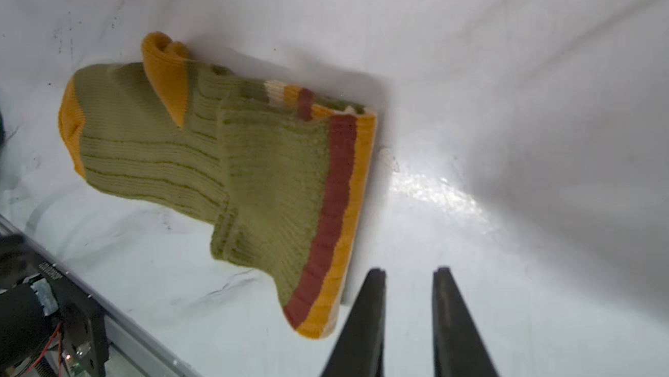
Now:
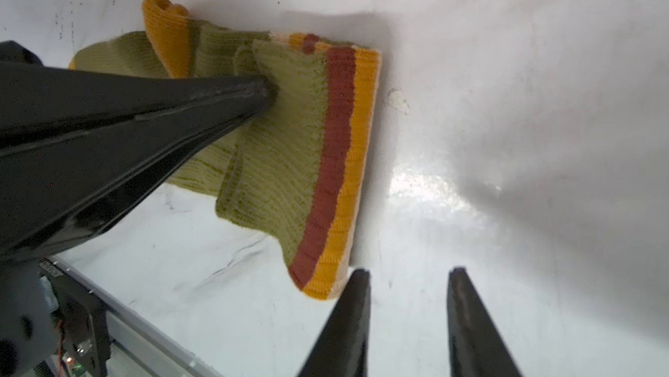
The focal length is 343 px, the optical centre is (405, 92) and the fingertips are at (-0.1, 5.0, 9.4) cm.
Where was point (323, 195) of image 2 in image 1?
[320, 249]
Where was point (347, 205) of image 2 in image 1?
[342, 255]
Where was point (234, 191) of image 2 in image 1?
[231, 231]
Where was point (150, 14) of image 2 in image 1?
[149, 56]
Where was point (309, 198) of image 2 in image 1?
[306, 251]
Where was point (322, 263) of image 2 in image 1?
[316, 307]
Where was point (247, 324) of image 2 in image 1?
[241, 344]
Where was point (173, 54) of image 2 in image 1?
[171, 93]
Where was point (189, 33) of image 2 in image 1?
[187, 74]
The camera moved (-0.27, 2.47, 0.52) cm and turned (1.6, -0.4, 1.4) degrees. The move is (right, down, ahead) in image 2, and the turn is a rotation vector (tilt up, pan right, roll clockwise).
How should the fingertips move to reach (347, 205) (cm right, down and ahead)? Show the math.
In image 1: (342, 255)
Lens distortion: small
Without the rotation = (342, 255) rotated by (-1.6, 0.4, -1.4) degrees = (348, 268)
Disparity in y = 268 - 205 = 63 px
Pixels from centre = 268 - 92 = 176 px
Depth = (focal length · move down - pixels from centre · move ahead) / disparity = (343 · 2.47 - 176 · 0.52) / 63 = (847.21 - 91.52) / 63 = 755.69 / 63 = 12.0 cm
Right of the camera ≈ -2.0 cm
Down from the camera ≈ 3.7 cm
Offset = (right, down, depth) - fingertips = (-2.0, 3.7, 12.0) - (-0.1, 5.0, 9.4) = (-1.9, -1.3, 2.6) cm
Is that point where the fingertips would close? no
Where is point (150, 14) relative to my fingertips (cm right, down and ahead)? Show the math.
In image 1: (149, 56)
Lens distortion: small
Without the rotation = (149, 56) rotated by (-1.6, 0.4, -1.4) degrees = (153, 72)
Disparity in y = 72 - 14 = 58 px
Pixels from centre = 72 - 92 = -20 px
Depth = (focal length · move down - pixels from centre · move ahead) / disparity = (343 · 2.47 - (-20) · 0.52) / 58 = (847.21 - (-10.4)) / 58 = 857.61 / 58 = 14.8 cm
Right of the camera ≈ -11.0 cm
Down from the camera ≈ -3.1 cm
Offset = (right, down, depth) - fingertips = (-11.0, -3.1, 14.8) - (-0.1, 5.0, 9.4) = (-10.9, -8.1, 5.4) cm
Is that point where the fingertips would close? no
